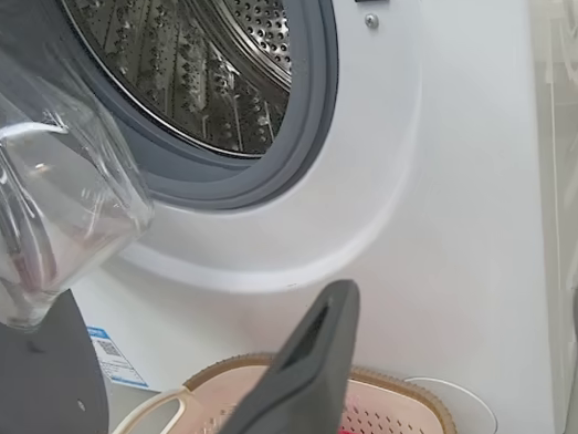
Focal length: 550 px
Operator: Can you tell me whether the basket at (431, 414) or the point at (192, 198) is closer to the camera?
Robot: The basket at (431, 414)
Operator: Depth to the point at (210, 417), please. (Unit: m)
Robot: 0.594 metres
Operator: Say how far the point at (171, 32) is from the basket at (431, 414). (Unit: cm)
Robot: 55.9 centimetres
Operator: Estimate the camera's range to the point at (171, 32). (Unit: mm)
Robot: 740 millimetres
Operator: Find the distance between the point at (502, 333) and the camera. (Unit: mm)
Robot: 406 millimetres
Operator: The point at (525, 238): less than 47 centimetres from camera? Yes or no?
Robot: Yes
